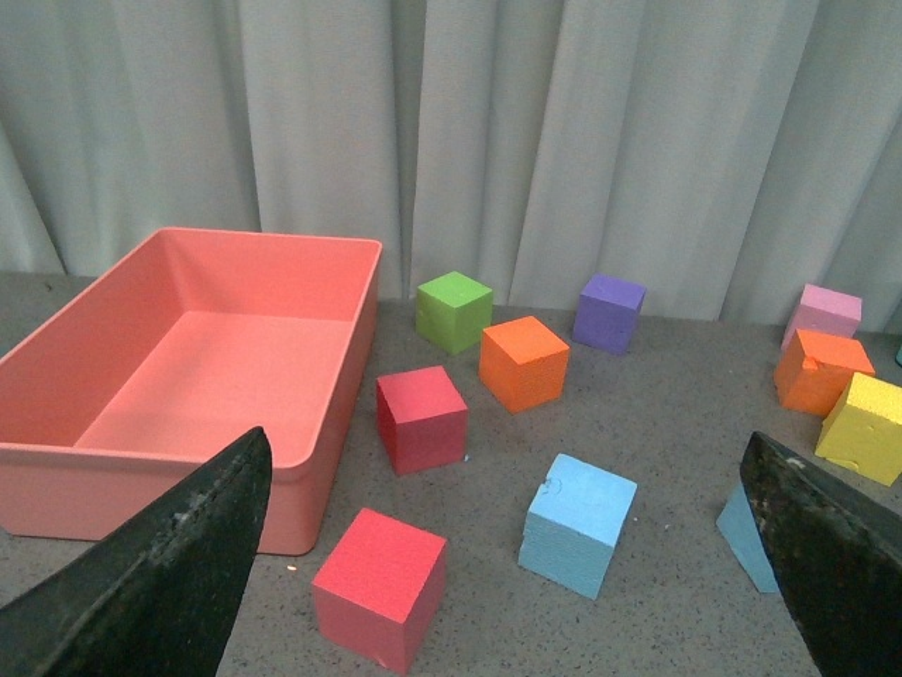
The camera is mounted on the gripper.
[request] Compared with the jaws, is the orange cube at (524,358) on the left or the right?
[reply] right
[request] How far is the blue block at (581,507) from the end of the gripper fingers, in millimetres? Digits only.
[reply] 292
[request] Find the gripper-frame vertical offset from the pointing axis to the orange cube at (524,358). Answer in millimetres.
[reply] down: 197
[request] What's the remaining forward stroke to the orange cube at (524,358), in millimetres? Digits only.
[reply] 356
